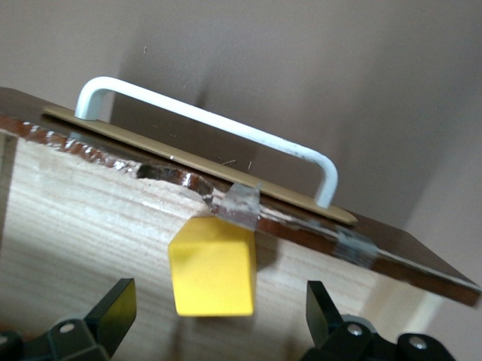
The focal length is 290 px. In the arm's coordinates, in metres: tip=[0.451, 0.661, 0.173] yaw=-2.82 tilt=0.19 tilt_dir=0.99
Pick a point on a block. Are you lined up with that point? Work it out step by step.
Block: pixel (212, 266)
Spot straight below the gripper: (226, 279)
Offset right in the picture ≈ -0.009 m
Offset up in the picture ≈ 0.008 m
Picture right, in the arm's axes = (cos(yaw), sin(yaw)) = (cos(-2.82), sin(-2.82)) = (-0.949, -0.316)
Picture up, in the arm's axes = (-sin(yaw), cos(yaw)) = (0.316, -0.949)
Move = offset right × picture right + offset up × picture up = -0.009 × (-0.949, -0.316) + 0.008 × (0.316, -0.949) = (0.011, -0.005) m
New position = tip + move = (0.451, 0.661) + (0.011, -0.005) = (0.462, 0.656) m
Distance to move = √(0.011² + (-0.005)²) = 0.012 m
Lined up (within 0.02 m)? 0.012 < 0.02, so yes
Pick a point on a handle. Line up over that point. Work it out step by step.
Handle: pixel (221, 123)
Spot straight below the gripper: (226, 279)
Offset right in the picture ≈ -0.006 m
Offset up in the picture ≈ 0.089 m
Picture right, in the arm's axes = (cos(yaw), sin(yaw)) = (cos(-2.82), sin(-2.82)) = (-0.949, -0.316)
Picture up, in the arm's axes = (-sin(yaw), cos(yaw)) = (0.316, -0.949)
Move = offset right × picture right + offset up × picture up = -0.006 × (-0.949, -0.316) + 0.089 × (0.316, -0.949) = (0.034, -0.083) m
New position = tip + move = (0.451, 0.661) + (0.034, -0.083) = (0.485, 0.578) m
Distance to move = √(0.034² + (-0.083)²) = 0.090 m
Already lined up (within 0.02 m)? 0.090 ≥ 0.02, so no
